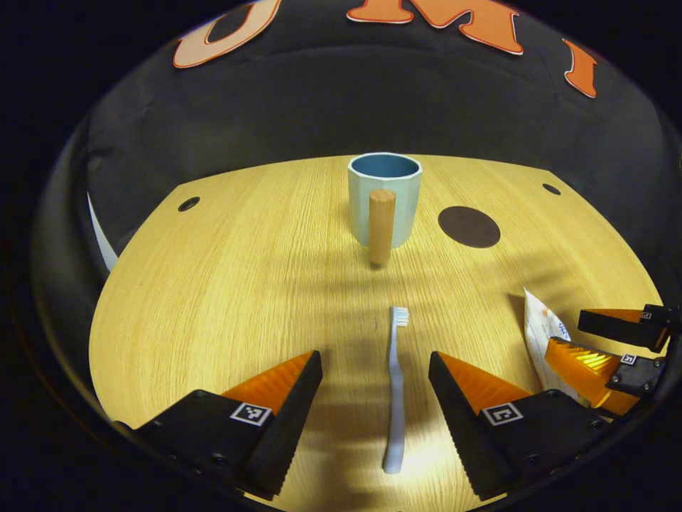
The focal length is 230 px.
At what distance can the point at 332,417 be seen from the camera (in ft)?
0.463

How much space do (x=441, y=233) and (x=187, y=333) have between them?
344mm

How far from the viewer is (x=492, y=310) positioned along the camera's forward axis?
185 mm

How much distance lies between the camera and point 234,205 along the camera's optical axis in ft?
1.282

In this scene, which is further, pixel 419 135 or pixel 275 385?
pixel 419 135

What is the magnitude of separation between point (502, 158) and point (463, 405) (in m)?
0.682

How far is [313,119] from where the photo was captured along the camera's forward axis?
1.363ft

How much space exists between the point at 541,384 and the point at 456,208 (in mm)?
293

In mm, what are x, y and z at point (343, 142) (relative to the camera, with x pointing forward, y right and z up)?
(473, -2, 301)

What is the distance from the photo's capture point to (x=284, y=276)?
0.247 m

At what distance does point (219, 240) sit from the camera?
316 millimetres

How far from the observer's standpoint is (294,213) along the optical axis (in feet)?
1.130

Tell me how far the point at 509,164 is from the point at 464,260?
48.9cm

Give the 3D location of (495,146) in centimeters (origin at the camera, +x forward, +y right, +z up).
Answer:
(43.2, 39.5, 34.0)

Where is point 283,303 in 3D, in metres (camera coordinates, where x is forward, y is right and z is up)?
(0.222, -0.060, -0.054)

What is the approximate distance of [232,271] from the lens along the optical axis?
0.864 ft

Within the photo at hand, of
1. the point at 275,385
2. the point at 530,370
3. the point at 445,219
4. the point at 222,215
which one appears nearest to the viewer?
the point at 275,385

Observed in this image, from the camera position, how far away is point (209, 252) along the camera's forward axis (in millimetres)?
298

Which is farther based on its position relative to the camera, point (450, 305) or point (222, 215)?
point (222, 215)

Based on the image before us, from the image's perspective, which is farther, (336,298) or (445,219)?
(445,219)

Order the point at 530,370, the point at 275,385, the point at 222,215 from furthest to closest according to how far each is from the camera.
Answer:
the point at 222,215 → the point at 530,370 → the point at 275,385

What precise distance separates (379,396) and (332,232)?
22.4 cm

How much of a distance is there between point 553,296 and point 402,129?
0.483 m
